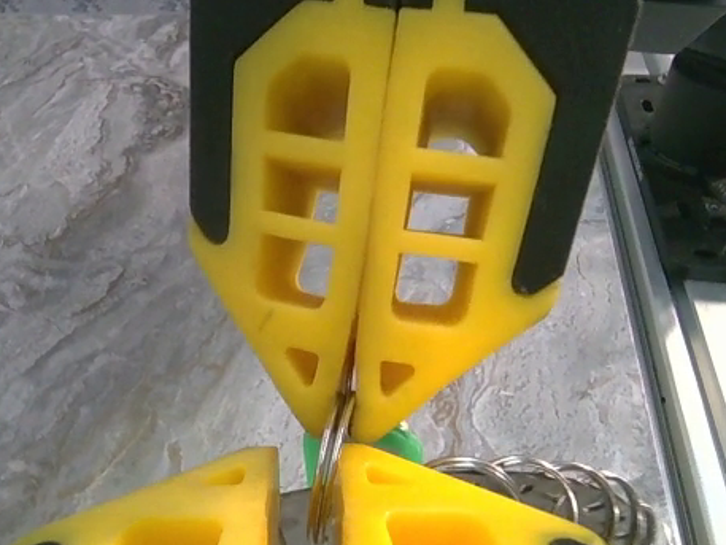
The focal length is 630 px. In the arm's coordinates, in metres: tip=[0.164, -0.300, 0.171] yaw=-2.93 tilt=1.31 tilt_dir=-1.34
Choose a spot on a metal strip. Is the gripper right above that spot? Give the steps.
Metal strip: at (714, 537)
Going straight down, the gripper lands: below the image
Gap right in the image ~ 0.137 m
Gap up in the image ~ 0.055 m
Image right, in the arm's axes = (cos(yaw), sin(yaw)) = (cos(-2.93), sin(-2.93)) = (-0.978, -0.210)
Image up, in the arm's axes = (-sin(yaw), cos(yaw)) = (0.210, -0.978)
Move = gap right * image right + gap up * image up = 0.137 * (-0.978, -0.210) + 0.055 * (0.210, -0.978) = (-0.122, -0.083) m
Goal = tip + move = (0.164, -0.300) + (-0.122, -0.083) = (0.042, -0.383) m
Distance to move = sqrt((-0.122)**2 + (-0.083)**2) = 0.148 m
Lined up (within 0.02 m)? 0.148 >= 0.02, so no
